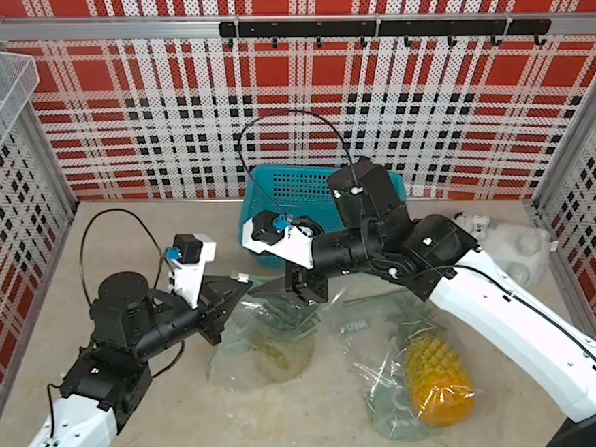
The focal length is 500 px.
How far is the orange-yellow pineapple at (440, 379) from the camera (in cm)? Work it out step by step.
Real span ≈ 16.2 cm
Endpoints: (425, 333), (456, 425)
Span in the image = √((456 − 425)² + (425 − 333)²) = 97 px
Distance = focal length × real span / span in the image = 500 × 16.2 / 97 = 83.5 cm
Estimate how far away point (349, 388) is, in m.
0.932
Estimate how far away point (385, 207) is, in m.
0.547
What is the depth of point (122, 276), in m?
0.592
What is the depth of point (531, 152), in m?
1.172
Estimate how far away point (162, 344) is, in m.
0.636
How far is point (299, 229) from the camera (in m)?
0.580
